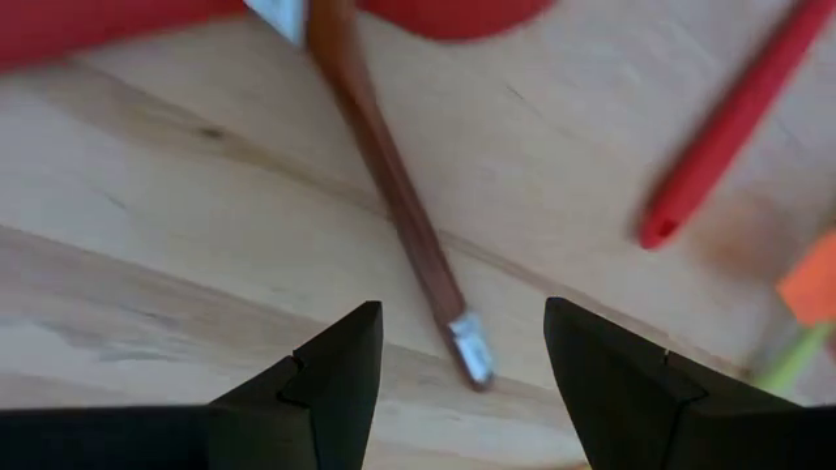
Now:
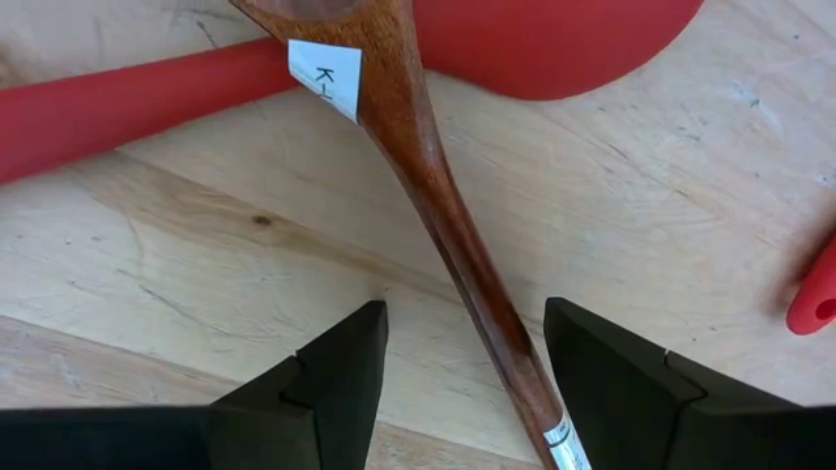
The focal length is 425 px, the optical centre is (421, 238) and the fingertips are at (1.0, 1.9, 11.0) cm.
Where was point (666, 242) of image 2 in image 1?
[551, 169]
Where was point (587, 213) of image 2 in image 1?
[488, 140]
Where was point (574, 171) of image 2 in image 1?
[477, 105]
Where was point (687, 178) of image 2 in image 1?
[568, 119]
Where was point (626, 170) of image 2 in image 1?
[521, 108]
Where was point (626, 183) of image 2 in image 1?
[521, 119]
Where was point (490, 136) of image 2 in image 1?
[411, 69]
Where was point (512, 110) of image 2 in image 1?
[428, 49]
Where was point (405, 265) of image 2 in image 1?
[336, 178]
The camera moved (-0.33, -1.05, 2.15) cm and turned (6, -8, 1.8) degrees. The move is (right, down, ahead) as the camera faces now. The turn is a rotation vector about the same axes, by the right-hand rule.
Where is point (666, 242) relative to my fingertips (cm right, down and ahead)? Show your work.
Same point in image 1: (551, 169)
Lens distortion: small
Corrected for the turn = (551, 169) rotated by (-6, 8, -1.8) degrees = (616, 206)
Disparity in x = 616 − 666 = -50 px
Pixels from centre = 616 − 421 = 195 px
Depth = (focal length × move right − pixels from centre × move ahead) / disparity = (425 × (-0.33) − 195 × 2.15) / (-50) = (-140.25 − 419.25) / (-50) = -559.5 / (-50) = 11.2 cm
Right of the camera = (x − centre x) × depth / focal length = (666 − 421) × 11.2 / 425 = 6.5 cm
Down from the camera = (y − centre y) × depth / focal length = (242 − 238) × 11.2 / 425 = 0.1 cm
Offset = (right, down, depth) − fingertips = (6.5, 0.1, 11.2) − (1.0, 1.9, 11.0) = (5.5, -1.8, 0.2) cm
Between the fingers? no
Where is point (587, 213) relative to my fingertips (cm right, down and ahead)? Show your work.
Same point in image 1: (488, 140)
Lens distortion: small
Corrected for the turn = (488, 140) rotated by (-6, 8, -1.8) degrees = (546, 181)
Disparity in x = 546 − 587 = -41 px
Pixels from centre = 546 − 421 = 125 px
Depth = (focal length × move right − pixels from centre × move ahead) / disparity = (425 × (-0.33) − 125 × 2.15) / (-41) = (-140.25 − 268.75) / (-41) = -409 / (-41) = 10.0 cm
Right of the camera = (x − centre x) × depth / focal length = (587 − 421) × 10.0 / 425 = 3.9 cm
Down from the camera = (y − centre y) × depth / focal length = (213 − 238) × 10.0 / 425 = -0.6 cm
Offset = (right, down, depth) − fingertips = (3.9, -0.6, 10.0) − (1.0, 1.9, 11.0) = (2.9, -2.5, -1.0) cm
Between the fingers? no
